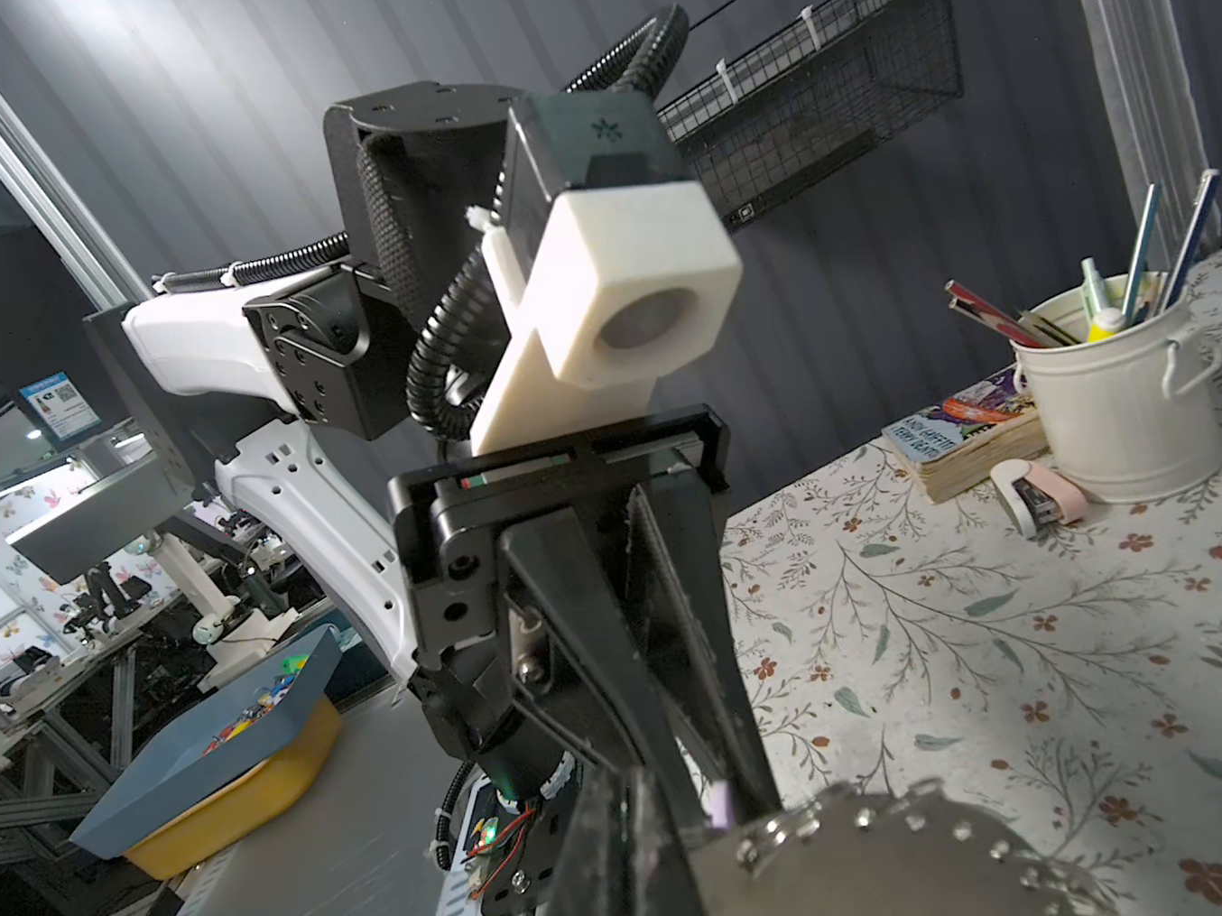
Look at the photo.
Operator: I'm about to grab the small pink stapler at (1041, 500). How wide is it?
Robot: roughly 4.5 centimetres
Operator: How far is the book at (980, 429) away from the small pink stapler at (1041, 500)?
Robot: It's about 10.1 centimetres.
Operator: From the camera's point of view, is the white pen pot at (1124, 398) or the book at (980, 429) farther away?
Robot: The book sits farther back.
